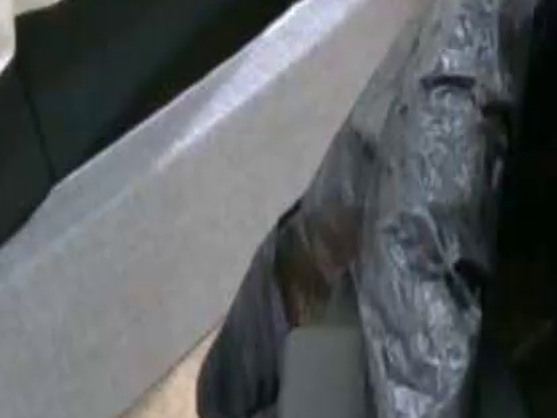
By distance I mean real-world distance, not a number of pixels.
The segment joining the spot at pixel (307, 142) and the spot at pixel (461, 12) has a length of 57.5 centimetres.
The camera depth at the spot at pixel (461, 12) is 13.3 centimetres.
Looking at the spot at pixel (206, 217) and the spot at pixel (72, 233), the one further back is the spot at pixel (206, 217).
